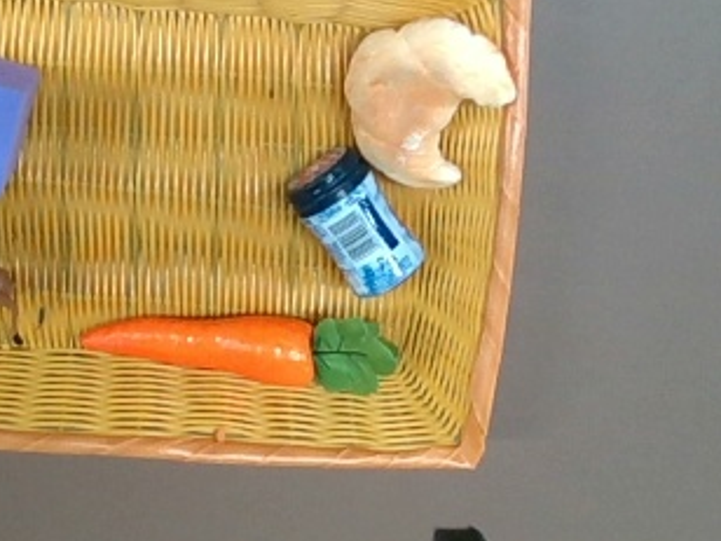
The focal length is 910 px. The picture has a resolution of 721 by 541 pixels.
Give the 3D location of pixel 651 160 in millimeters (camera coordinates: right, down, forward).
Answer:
(174, -68, 574)

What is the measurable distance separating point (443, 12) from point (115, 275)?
0.246 metres

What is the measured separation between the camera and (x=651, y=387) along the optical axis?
62.0 centimetres

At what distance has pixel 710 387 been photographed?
626 millimetres

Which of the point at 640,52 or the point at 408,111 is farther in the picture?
the point at 640,52

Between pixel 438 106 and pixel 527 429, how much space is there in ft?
0.785

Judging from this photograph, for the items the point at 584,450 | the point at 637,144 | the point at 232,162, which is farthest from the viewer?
the point at 584,450

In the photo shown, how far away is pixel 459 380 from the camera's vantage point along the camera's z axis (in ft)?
1.797

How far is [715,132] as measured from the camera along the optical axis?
57.4cm

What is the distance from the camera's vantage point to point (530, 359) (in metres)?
0.602

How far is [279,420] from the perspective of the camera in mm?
545

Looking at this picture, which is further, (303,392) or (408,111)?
(303,392)

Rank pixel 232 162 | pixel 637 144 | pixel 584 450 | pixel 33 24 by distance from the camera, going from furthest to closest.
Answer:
pixel 584 450 > pixel 637 144 > pixel 232 162 > pixel 33 24

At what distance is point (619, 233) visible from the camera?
0.585 meters

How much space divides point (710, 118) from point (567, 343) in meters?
0.161

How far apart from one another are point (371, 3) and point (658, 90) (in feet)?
0.618

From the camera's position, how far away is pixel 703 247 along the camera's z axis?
596mm

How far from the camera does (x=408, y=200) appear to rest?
0.550m

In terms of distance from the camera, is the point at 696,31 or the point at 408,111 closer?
the point at 408,111

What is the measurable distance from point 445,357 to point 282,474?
139 mm

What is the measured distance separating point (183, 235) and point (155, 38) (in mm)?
119

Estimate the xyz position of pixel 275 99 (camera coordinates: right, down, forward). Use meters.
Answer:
(-0.051, -0.100, 0.524)

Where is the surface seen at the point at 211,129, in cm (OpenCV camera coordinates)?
(-8.8, -8.3, 52.5)
